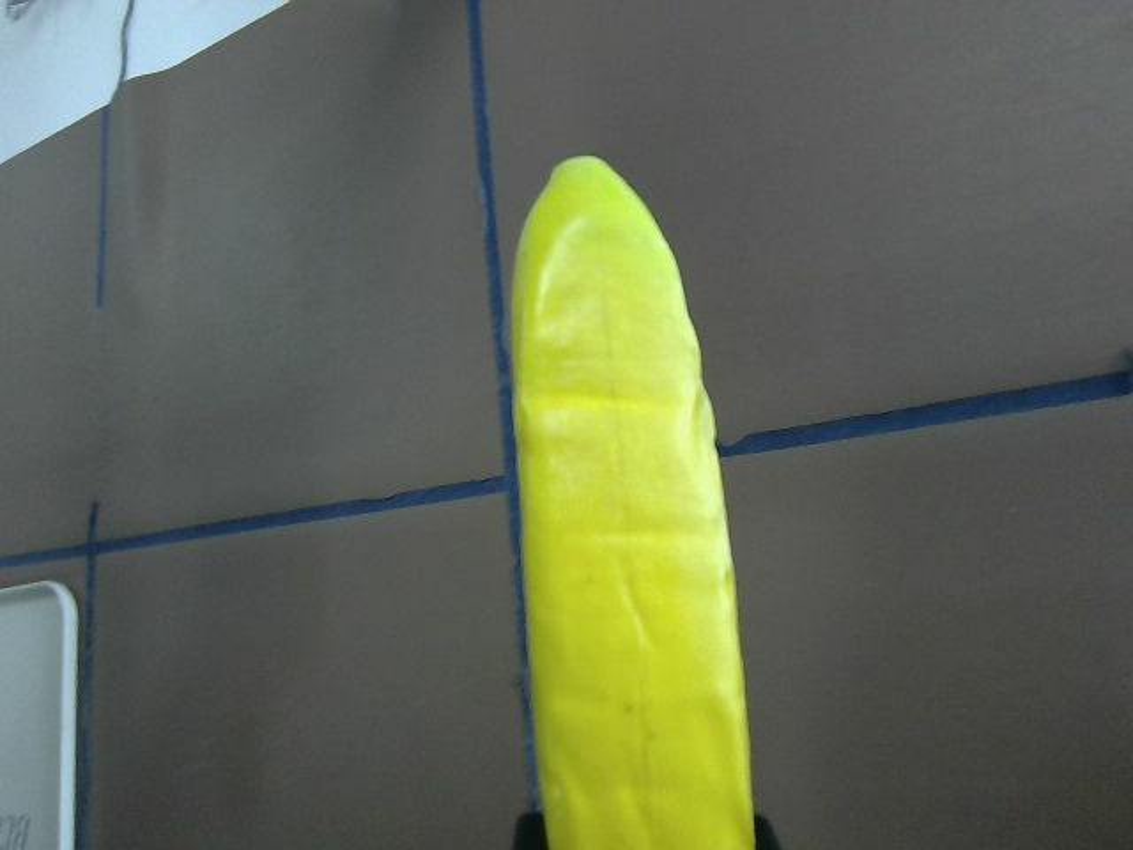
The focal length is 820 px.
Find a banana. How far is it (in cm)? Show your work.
Position in the image: (627, 553)
Edge pixels: (523, 513), (723, 499)
Size in pixels = sqrt((723 - 523)^2 + (513 - 499)^2) = 200 px
Physical size ≈ 3.4 cm
Depth = focal length * physical size / size in pixels = 820 * 3.4 / 200 = 13.9 cm
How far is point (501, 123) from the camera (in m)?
0.519
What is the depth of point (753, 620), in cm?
40.0
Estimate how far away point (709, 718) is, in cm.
12.9
